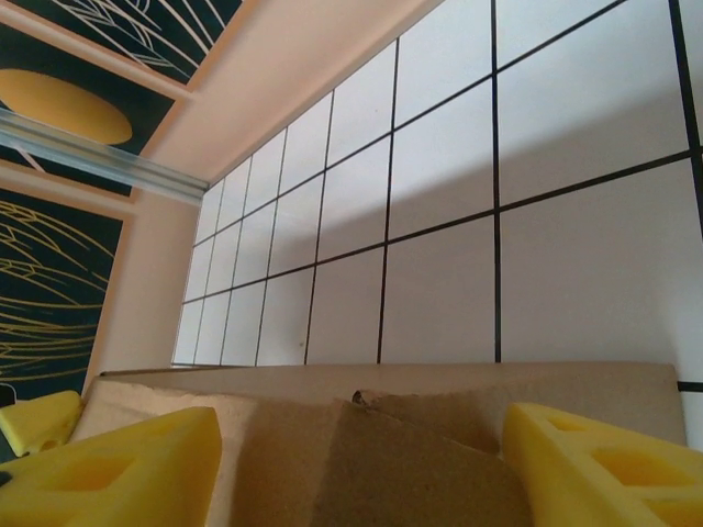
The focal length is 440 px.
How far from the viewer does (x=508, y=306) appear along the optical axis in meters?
0.244

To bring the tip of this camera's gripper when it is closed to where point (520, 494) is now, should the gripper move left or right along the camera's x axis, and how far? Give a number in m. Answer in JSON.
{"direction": "right", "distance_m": 0.031}

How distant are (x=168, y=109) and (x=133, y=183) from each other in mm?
217

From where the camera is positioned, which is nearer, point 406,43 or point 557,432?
point 557,432

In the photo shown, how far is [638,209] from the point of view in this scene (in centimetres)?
20.0

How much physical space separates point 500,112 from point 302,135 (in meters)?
0.279

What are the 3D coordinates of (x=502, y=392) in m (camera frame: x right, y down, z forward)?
(0.036, 0.030, 0.103)

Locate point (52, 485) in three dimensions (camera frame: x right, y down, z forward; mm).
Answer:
(-45, 32, 64)

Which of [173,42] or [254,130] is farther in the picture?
[254,130]

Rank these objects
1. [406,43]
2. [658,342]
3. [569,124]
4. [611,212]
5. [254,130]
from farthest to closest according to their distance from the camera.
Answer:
[254,130]
[406,43]
[569,124]
[611,212]
[658,342]

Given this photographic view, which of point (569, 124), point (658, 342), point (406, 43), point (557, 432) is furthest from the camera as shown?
point (406, 43)

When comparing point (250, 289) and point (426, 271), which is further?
point (250, 289)

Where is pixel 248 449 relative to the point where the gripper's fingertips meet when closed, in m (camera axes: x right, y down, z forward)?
(-0.025, 0.007, 0.004)

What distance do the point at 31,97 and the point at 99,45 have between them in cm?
19.3

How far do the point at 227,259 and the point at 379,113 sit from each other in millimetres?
322

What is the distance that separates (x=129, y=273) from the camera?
29.09 inches

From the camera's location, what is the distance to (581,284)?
214 millimetres

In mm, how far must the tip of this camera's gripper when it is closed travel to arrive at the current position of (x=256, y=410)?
25

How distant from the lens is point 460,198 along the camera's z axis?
0.952 ft

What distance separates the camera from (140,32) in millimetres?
473

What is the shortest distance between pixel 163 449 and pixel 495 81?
0.969 ft

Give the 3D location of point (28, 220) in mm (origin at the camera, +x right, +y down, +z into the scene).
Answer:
(-504, -75, 670)

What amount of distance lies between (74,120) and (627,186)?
29.06 inches

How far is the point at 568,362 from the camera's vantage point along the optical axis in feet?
0.687

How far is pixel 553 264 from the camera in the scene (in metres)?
0.228

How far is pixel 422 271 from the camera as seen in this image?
0.303 m

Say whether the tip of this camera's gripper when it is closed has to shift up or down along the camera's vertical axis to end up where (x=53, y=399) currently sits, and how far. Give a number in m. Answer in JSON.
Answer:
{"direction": "down", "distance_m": 0.043}
